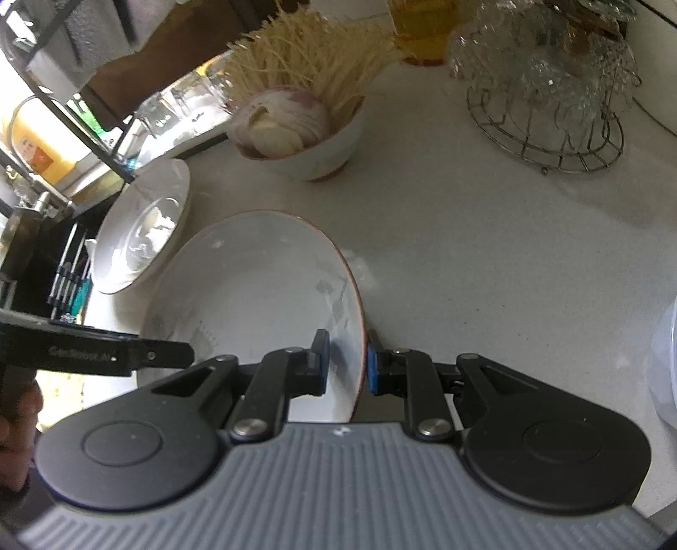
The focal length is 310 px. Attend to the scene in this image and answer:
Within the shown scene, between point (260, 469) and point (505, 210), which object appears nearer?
point (260, 469)

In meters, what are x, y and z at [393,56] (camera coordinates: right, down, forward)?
(0.044, -0.176, 0.203)

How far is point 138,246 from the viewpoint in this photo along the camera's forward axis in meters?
0.335

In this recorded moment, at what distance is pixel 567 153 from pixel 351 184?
0.640 ft

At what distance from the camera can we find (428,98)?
0.280 metres

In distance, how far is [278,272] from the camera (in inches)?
7.45

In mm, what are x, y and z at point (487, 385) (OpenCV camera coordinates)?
(38, 29, 70)

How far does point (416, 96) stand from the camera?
286mm

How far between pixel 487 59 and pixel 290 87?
0.150m

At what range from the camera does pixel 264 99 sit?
19.3 centimetres

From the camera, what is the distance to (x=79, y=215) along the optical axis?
493 millimetres

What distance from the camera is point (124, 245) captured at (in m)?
0.343

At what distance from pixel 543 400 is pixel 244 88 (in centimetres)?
28.7

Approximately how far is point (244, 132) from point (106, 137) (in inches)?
16.59

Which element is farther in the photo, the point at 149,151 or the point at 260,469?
the point at 149,151

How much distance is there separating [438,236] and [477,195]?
0.048 meters

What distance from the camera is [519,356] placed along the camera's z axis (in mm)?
166

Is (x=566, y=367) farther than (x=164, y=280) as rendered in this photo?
No

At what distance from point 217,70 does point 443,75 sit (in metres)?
0.281

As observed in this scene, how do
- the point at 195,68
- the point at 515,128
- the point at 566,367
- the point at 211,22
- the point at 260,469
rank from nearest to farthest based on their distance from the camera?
the point at 260,469
the point at 566,367
the point at 515,128
the point at 211,22
the point at 195,68

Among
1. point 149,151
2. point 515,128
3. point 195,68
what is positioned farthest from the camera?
point 149,151

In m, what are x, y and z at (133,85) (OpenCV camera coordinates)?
(-0.301, -0.270, 0.316)

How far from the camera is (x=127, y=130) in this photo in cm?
38.0
